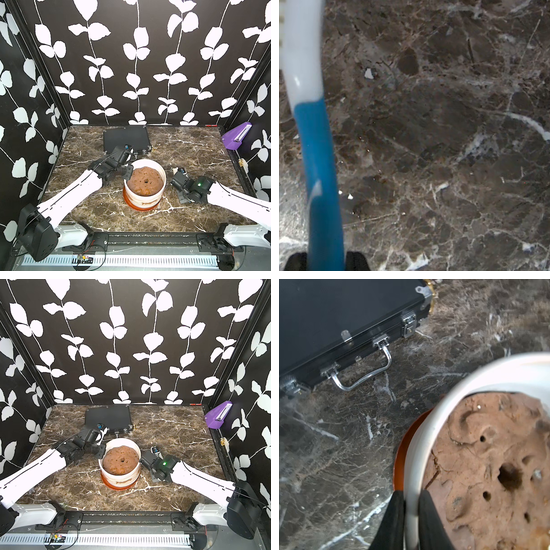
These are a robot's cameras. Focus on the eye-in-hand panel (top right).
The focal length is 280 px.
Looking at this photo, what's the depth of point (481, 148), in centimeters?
23.6cm from the camera.
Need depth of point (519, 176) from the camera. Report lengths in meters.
Point (519, 176) sits about 0.258m away.
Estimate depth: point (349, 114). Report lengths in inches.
That's 7.1in.
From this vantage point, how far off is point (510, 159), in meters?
About 0.251m.
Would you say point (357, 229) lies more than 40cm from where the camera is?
nope
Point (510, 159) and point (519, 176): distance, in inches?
Around 0.6in.
